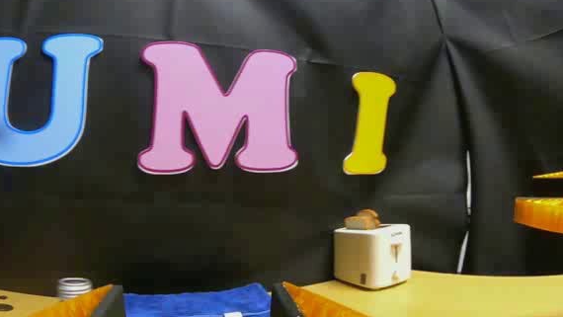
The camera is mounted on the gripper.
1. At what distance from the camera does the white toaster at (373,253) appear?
roughly 64.7 cm
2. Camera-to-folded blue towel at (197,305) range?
roughly 54.4 cm
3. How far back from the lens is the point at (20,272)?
roughly 45.1 cm
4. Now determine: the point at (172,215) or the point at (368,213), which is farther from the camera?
the point at (368,213)
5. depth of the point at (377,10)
roughly 81.5 cm
